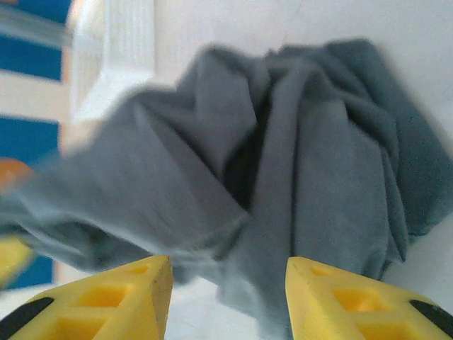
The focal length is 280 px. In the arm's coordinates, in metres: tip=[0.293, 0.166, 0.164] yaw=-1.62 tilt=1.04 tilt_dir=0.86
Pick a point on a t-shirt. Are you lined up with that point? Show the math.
T-shirt: at (304, 142)
Spot straight below the gripper: (342, 247)
Offset right in the image ≈ -0.017 m
Offset up in the image ≈ 0.054 m
Image right, in the arm's axes = (cos(yaw), sin(yaw)) = (cos(-1.62), sin(-1.62)) = (-0.049, -0.999)
Image up, in the arm's axes = (-sin(yaw), cos(yaw)) = (0.999, -0.049)
Move = offset right × image right + offset up × image up = -0.017 × (-0.049, -0.999) + 0.054 × (0.999, -0.049) = (0.055, 0.014) m
Goal = tip + move = (0.293, 0.166) + (0.055, 0.014) = (0.348, 0.180) m
Distance to move = √(0.055² + 0.014²) = 0.057 m
Lined up (within 0.02 m)? 0.057 ≥ 0.02, so no
